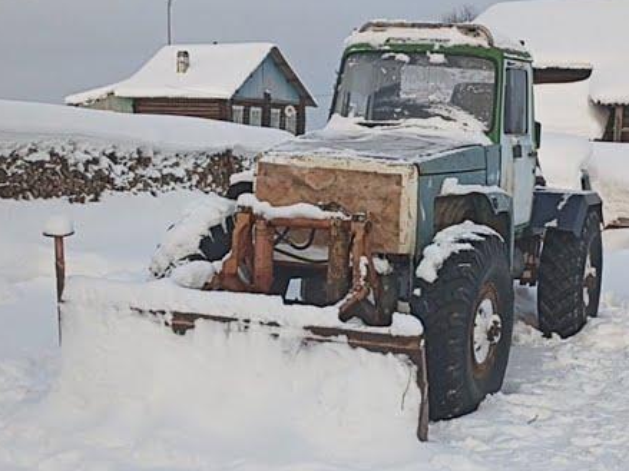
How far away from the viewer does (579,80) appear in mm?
20585

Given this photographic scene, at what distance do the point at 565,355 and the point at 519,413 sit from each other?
1651mm

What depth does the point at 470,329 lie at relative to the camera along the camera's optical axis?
17.1ft

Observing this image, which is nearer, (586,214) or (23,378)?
(23,378)

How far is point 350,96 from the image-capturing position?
6.62 metres

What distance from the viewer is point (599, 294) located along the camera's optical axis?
27.5 feet

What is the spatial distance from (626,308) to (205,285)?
4.81 metres

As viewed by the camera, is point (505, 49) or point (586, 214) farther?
point (586, 214)

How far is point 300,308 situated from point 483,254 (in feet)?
4.16

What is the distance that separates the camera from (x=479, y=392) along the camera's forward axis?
5431 mm

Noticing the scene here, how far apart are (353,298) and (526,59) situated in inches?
117

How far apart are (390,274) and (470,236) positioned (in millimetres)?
531

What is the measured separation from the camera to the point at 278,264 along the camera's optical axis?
579 centimetres

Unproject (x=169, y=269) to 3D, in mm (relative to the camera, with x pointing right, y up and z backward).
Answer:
(-928, -220, -5867)

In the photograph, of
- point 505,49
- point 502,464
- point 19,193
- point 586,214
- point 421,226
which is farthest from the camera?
point 19,193

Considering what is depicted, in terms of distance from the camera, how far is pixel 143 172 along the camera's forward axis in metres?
11.8

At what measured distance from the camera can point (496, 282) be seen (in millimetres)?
5585

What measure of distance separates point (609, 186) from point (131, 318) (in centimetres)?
1121

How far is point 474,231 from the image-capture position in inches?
217

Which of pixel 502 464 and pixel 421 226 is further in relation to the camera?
pixel 421 226

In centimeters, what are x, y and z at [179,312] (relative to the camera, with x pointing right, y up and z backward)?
(-73, -42, -495)

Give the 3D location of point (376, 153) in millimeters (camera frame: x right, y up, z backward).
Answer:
(375, 497, -5488)

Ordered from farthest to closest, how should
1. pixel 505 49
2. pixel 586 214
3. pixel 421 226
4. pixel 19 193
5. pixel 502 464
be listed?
pixel 19 193
pixel 586 214
pixel 505 49
pixel 421 226
pixel 502 464
